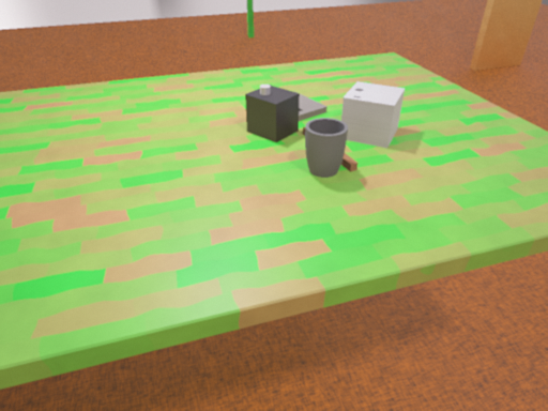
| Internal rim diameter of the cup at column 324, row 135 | 5 cm |
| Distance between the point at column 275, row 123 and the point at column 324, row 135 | 14 cm |
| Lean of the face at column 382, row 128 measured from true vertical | 0° |
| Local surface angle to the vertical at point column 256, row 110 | 0° |
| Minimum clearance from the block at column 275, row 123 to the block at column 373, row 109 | 8 cm |
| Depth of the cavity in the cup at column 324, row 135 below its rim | 7 cm |
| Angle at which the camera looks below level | 36° |
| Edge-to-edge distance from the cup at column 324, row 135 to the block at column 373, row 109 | 8 cm |
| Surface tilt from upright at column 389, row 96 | 90° |
